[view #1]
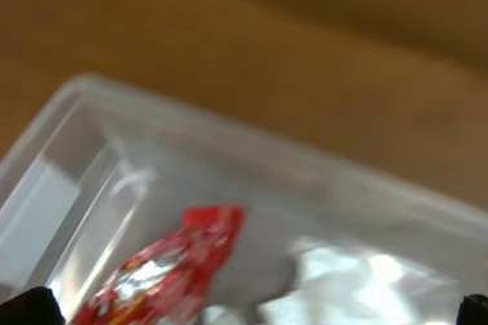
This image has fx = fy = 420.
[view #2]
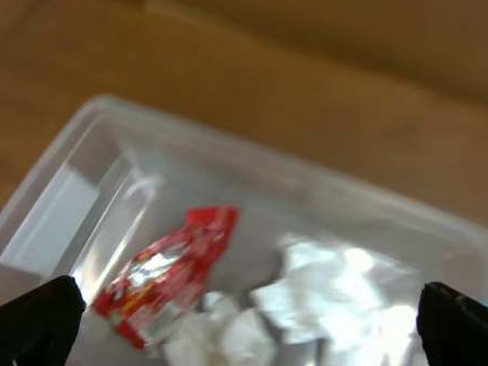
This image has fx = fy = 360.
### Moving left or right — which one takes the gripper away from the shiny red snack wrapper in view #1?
right

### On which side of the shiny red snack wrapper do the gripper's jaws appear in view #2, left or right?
right

